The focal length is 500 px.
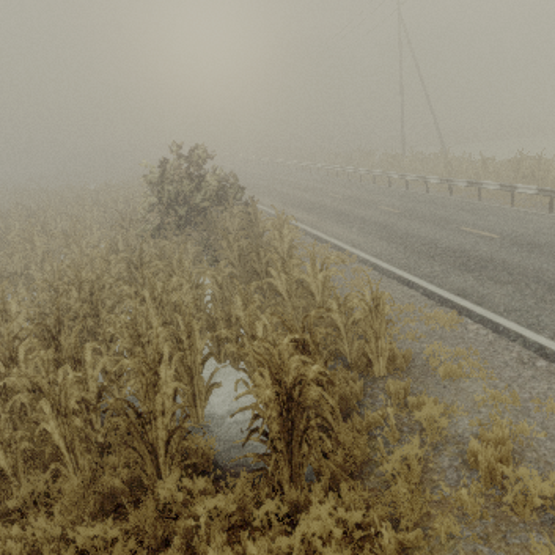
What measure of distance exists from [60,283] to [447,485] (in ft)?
26.6

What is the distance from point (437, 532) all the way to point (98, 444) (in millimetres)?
4583

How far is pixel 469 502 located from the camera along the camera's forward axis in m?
4.75

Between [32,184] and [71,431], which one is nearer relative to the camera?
[71,431]

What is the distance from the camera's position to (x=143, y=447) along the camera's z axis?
5.77 meters

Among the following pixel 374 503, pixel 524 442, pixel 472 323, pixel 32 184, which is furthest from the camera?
pixel 32 184

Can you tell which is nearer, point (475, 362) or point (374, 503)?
point (374, 503)

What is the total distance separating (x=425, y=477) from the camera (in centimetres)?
543

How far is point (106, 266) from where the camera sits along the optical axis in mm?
11571

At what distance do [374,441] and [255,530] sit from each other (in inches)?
70.9

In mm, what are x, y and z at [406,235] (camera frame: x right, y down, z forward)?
(4108, -1332, 15412)

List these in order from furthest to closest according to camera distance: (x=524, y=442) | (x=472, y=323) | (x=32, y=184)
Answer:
1. (x=32, y=184)
2. (x=472, y=323)
3. (x=524, y=442)

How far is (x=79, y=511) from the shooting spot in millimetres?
5681

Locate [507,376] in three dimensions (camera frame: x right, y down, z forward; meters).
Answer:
(3.44, 1.48, 7.08)

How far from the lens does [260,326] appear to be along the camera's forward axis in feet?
23.6

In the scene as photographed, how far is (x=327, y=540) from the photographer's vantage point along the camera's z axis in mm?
4712

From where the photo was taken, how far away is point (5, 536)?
221 inches

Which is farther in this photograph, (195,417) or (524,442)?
(195,417)

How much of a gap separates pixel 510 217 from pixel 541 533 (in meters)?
13.5

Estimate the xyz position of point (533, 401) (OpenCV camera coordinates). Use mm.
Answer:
(3452, 1673, 6322)

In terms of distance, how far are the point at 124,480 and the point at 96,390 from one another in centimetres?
124

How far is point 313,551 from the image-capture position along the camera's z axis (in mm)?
4995
